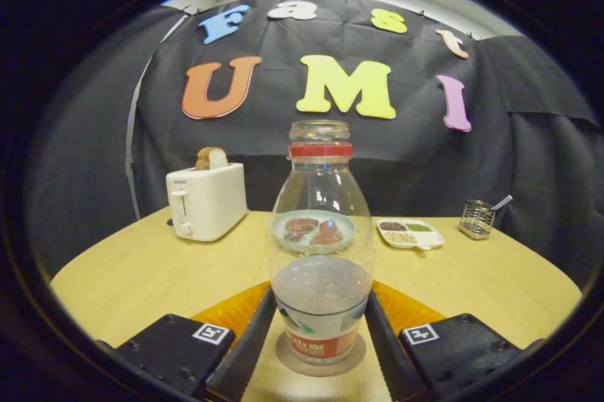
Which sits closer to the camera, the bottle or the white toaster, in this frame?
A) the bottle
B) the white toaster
A)

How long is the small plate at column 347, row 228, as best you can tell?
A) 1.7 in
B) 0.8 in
A)

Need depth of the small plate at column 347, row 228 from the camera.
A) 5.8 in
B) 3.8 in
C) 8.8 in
B)

